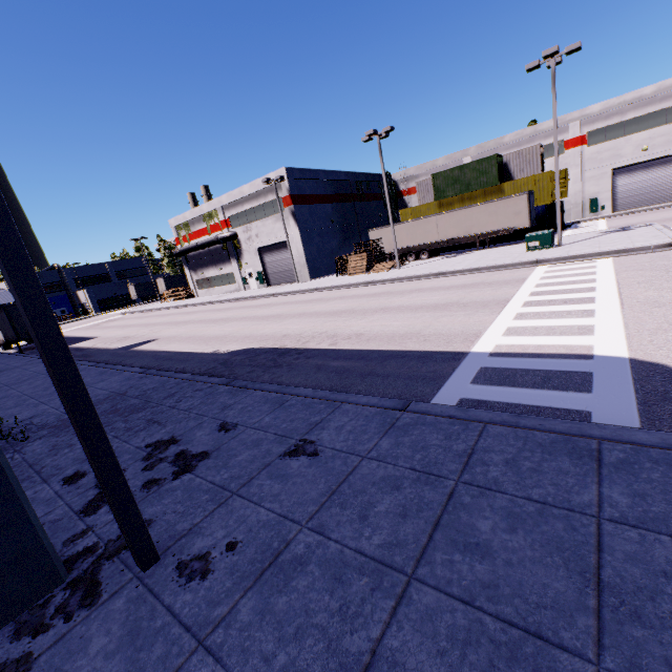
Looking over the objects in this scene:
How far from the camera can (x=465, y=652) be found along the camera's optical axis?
227 cm

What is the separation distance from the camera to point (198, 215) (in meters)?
42.0

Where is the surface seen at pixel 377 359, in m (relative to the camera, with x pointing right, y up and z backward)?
(1.09, -0.62, -8.84)

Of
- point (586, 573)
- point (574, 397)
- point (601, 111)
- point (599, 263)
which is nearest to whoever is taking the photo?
point (586, 573)

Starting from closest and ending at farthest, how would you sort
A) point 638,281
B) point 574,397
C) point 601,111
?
1. point 574,397
2. point 638,281
3. point 601,111

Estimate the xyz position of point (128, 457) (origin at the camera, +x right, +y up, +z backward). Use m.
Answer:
(-3.68, -2.15, -5.96)

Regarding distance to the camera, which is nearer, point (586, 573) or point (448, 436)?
point (586, 573)

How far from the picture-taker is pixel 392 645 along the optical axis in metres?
2.40

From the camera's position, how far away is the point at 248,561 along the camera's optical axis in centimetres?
334

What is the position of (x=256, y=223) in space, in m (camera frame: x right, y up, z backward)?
(-8.69, 12.38, -36.84)

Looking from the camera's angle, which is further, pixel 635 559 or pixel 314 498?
pixel 314 498

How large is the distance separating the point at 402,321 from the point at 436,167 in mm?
40882

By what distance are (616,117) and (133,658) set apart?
4926 cm

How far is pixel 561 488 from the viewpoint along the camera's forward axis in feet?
11.1

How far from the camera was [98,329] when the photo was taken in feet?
115

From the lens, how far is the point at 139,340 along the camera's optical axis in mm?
21062

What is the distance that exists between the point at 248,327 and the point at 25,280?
14938mm

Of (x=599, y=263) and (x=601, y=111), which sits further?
(x=601, y=111)

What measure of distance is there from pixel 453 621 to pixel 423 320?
382 inches

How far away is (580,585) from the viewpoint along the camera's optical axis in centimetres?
252

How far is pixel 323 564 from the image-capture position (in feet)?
10.3

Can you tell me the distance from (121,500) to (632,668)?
13.5ft

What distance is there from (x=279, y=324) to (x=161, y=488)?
1179cm
